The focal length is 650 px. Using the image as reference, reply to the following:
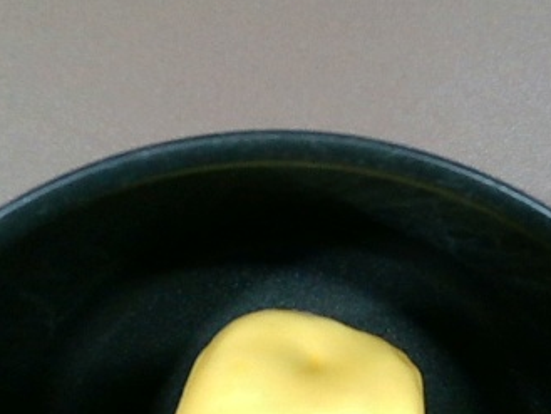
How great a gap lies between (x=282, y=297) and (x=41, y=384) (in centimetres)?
6.8

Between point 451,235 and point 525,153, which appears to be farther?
point 525,153

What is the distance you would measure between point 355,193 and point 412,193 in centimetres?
1.5

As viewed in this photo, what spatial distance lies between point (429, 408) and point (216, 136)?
11.6 cm

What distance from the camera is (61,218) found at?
0.108 m

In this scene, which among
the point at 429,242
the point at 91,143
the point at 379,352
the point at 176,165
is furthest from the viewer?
the point at 91,143

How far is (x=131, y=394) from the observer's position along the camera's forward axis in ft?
0.613

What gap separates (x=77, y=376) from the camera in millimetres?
182

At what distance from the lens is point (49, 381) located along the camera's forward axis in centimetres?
17.7

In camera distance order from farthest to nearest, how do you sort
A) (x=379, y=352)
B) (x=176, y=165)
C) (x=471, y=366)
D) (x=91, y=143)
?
(x=91, y=143), (x=471, y=366), (x=379, y=352), (x=176, y=165)

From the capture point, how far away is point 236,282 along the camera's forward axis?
0.615ft

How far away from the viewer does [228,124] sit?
0.198 meters

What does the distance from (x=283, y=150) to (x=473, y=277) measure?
85 millimetres

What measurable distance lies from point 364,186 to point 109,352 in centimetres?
10.3

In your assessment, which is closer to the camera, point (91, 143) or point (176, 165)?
point (176, 165)

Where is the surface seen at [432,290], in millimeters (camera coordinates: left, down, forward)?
(-44, 24, 179)

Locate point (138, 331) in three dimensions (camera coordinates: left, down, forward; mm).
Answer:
(39, 35, 187)

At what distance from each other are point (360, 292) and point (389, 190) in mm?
74

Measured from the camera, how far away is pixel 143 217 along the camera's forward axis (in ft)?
0.430

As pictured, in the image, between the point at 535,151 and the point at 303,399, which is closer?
the point at 303,399

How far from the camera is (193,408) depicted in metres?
0.125

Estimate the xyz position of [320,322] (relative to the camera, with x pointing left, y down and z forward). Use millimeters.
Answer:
(-10, 25, 138)

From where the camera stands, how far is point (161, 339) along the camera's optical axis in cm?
18.8
